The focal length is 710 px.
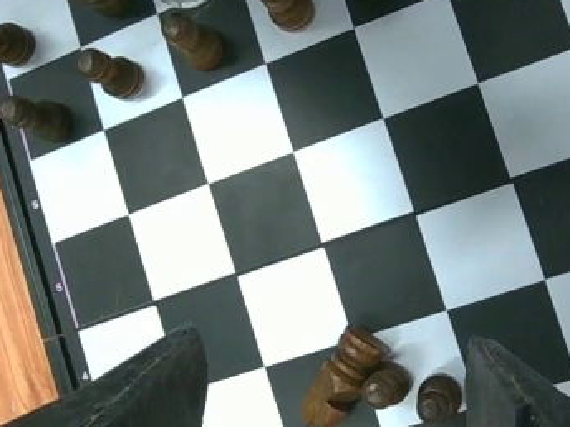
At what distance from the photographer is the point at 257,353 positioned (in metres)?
0.27

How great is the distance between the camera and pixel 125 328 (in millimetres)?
285

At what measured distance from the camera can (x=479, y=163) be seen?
9.70 inches

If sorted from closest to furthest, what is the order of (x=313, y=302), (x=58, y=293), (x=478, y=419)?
(x=478, y=419), (x=313, y=302), (x=58, y=293)

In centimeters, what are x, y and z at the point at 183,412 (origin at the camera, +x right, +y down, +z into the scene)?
(-1.9, 3.7, 13.2)

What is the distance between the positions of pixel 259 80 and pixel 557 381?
154 mm

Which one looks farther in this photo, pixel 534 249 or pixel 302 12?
pixel 302 12

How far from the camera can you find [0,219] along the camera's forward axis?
13.03 inches

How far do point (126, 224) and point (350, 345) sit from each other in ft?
0.34

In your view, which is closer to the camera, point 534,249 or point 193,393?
point 193,393

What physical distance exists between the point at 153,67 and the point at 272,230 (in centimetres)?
8.1

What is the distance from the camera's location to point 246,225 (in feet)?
0.89

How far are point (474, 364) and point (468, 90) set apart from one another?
5.81 inches

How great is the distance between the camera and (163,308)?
280 millimetres

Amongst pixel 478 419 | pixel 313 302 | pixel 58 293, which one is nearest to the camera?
pixel 478 419

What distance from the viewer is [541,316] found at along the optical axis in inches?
9.28

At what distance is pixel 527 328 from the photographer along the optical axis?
0.777ft

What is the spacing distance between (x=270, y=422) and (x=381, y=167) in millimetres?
103

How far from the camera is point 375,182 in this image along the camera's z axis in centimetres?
25.7

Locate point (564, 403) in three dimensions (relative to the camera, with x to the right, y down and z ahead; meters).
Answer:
(0.040, 0.027, 0.097)

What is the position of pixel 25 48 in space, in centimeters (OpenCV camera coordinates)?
(-10.3, -6.6, 30.4)

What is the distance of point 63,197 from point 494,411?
0.23m

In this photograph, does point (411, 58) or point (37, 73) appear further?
point (37, 73)
